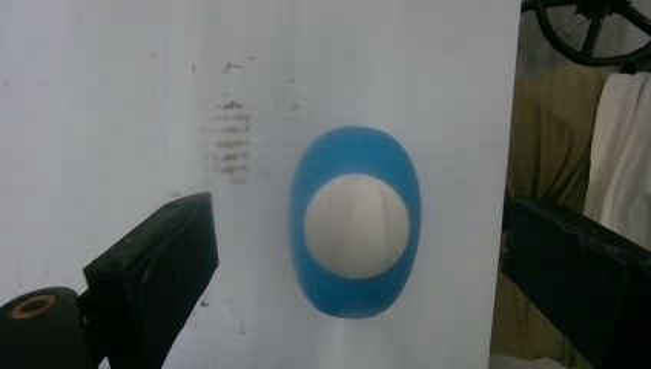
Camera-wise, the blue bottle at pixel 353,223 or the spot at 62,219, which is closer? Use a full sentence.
Between the blue bottle at pixel 353,223 and the spot at 62,219, the one that comes first in depth is the blue bottle at pixel 353,223.
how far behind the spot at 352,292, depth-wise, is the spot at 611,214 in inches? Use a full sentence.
Depth-wise, the spot at 611,214 exceeds the spot at 352,292 by 8.8 inches.
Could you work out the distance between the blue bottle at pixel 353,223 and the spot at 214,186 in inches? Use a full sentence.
The direct distance between the blue bottle at pixel 353,223 and the spot at 214,186 works out to 9.0 inches.
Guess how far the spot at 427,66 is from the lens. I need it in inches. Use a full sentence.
Measured from the camera, the spot at 427,66 is 11.1 inches away.
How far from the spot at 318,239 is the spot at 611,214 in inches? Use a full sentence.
The Euclidean distance from the spot at 611,214 to the spot at 318,239 measures 15.2 inches.
